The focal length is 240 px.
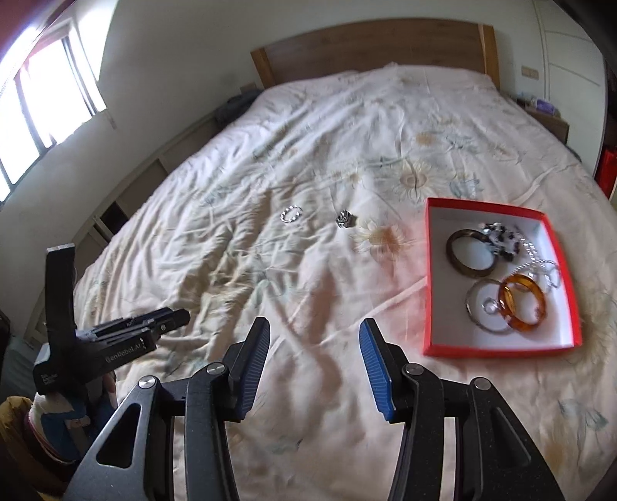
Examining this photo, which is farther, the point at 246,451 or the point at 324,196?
the point at 324,196

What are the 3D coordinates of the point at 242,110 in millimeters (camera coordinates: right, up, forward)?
(-574, 1226, 1562)

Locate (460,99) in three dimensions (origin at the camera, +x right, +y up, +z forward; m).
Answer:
(0.630, 0.706, 0.700)

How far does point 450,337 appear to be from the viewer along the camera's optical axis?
217 millimetres

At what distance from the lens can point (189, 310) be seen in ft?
1.093

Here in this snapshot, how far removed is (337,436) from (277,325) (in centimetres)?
15.4

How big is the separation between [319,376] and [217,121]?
85.26 inches

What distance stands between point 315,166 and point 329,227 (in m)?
0.198

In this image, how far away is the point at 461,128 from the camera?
1.636 ft

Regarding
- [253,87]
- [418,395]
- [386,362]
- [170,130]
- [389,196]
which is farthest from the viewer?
[253,87]

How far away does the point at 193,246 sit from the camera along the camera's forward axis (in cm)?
43.5

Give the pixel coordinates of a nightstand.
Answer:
[550,118]

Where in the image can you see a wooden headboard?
[370,50]

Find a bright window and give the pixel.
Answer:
[42, 104]

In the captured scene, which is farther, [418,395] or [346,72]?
[346,72]

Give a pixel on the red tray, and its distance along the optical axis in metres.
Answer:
[501,349], 0.160 metres

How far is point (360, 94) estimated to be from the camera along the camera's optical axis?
2.908 ft

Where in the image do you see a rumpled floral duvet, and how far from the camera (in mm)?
[270,162], 600 mm

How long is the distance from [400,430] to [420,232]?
0.853 ft

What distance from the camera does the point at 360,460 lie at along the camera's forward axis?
166mm

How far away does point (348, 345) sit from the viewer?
0.254m

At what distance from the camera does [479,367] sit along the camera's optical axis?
0.597 feet
